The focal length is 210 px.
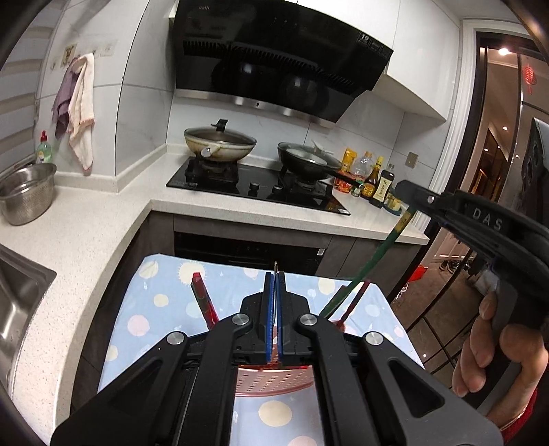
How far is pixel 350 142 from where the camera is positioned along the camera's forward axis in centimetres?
121.1

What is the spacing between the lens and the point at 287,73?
806 millimetres

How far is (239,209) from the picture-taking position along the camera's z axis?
679 millimetres

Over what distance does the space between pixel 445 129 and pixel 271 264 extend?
120.4 centimetres

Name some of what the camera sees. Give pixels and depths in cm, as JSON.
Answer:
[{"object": "red chopstick", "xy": [205, 298], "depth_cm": 18.1}, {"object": "dotted cloth", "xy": [165, 295], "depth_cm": 38.1}, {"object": "pink basket", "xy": [275, 381], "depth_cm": 22.2}]

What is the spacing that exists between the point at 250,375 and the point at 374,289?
513 mm

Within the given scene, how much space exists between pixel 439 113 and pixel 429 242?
0.748 m

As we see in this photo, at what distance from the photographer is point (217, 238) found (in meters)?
0.723

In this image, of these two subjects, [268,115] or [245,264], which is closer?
[245,264]

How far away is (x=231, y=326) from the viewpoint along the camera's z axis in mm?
74

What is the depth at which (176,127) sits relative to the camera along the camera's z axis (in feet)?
3.262

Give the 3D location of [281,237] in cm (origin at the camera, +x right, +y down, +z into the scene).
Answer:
(2.3, 5.3, 76.3)

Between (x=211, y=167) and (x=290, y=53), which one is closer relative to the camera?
(x=290, y=53)

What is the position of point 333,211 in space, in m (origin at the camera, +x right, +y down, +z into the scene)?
(0.242, -0.045, 0.861)

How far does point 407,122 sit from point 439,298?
1.132 m

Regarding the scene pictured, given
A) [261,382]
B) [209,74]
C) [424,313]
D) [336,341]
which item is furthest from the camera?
[424,313]

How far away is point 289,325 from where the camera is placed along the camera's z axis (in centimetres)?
8.0

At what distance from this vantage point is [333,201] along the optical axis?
956 mm
